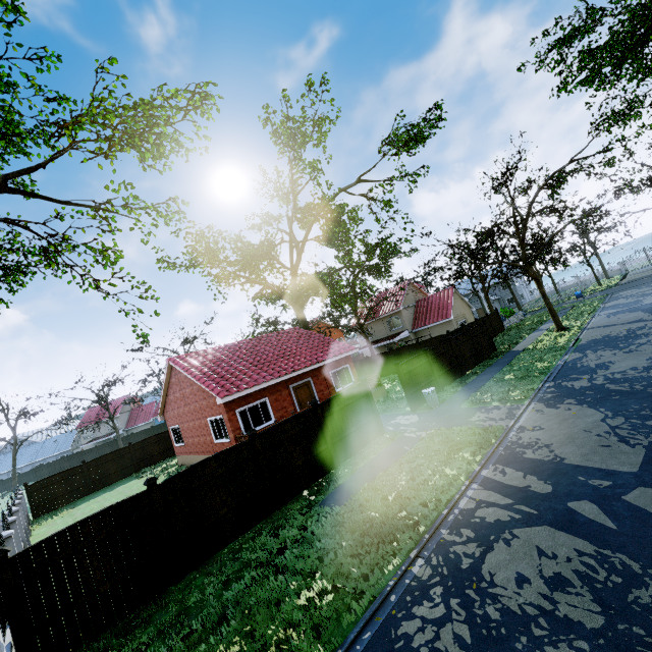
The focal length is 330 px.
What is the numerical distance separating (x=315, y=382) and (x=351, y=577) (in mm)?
14509

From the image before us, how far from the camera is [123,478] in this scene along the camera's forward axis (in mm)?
26391

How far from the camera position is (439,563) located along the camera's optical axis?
595 centimetres

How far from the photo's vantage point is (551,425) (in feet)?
32.3

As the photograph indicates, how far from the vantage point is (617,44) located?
85.4 ft

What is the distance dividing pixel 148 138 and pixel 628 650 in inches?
750

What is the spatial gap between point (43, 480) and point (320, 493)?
24603 millimetres

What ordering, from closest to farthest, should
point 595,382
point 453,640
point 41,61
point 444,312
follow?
point 453,640, point 595,382, point 41,61, point 444,312

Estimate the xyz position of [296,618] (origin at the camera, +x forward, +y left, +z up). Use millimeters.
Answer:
(5723, 510, -5141)

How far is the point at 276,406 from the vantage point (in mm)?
18344

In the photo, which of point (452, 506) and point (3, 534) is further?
point (3, 534)

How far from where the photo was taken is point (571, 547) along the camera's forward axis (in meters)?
5.29

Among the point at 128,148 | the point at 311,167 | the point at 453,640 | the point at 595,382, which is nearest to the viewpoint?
the point at 453,640

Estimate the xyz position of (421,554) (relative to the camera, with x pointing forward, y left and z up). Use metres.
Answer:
(6.36, -1.86, -4.46)

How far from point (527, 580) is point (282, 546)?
5514mm

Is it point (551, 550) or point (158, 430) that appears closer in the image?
point (551, 550)

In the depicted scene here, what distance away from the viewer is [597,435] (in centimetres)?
836

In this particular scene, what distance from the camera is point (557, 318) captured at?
80.1 ft

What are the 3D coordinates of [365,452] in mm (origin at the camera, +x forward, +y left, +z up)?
(12680, -1526, -4933)

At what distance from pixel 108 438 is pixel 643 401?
74.3 m

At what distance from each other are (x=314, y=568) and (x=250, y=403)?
36.8 ft

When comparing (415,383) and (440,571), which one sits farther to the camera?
(415,383)

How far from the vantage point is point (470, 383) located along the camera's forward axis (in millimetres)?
17953
